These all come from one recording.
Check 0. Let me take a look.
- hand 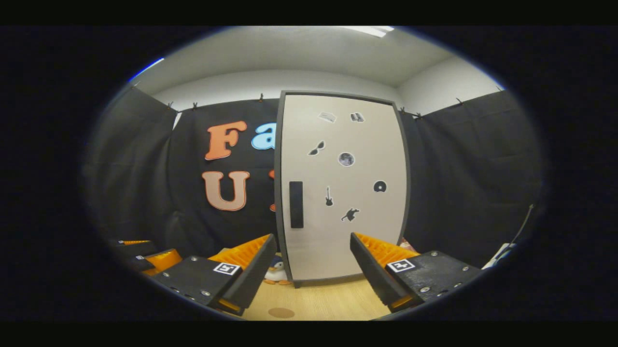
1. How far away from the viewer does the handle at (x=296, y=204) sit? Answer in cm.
38.1
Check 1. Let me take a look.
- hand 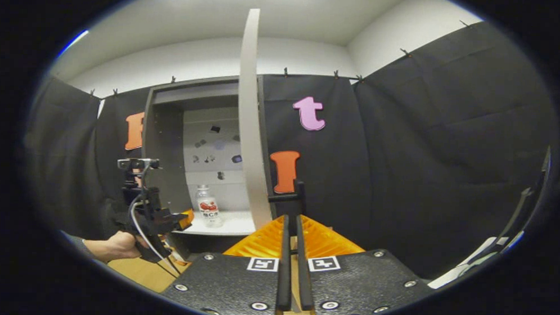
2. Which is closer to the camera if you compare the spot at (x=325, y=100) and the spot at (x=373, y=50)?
spot at (x=325, y=100)
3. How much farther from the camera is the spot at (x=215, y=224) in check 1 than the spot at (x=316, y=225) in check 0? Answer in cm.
23.2
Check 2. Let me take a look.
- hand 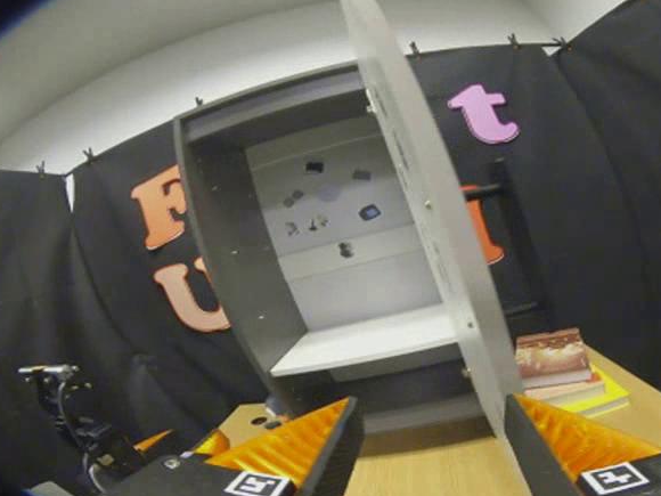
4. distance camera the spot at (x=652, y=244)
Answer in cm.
90.7
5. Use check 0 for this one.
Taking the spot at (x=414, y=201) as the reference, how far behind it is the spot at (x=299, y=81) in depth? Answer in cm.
50.3
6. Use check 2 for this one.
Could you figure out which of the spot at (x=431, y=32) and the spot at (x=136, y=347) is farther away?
spot at (x=431, y=32)
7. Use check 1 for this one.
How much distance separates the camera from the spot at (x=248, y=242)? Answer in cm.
9.9
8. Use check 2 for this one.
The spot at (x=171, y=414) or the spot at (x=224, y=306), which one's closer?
spot at (x=224, y=306)
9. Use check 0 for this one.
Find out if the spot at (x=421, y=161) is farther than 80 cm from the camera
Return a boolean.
true
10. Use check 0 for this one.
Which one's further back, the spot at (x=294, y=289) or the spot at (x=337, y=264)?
spot at (x=294, y=289)
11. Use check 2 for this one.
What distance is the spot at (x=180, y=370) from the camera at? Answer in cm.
128.7
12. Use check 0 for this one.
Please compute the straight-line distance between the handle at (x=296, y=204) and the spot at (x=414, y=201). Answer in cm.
118.1
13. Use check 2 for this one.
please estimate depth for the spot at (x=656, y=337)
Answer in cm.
92.4
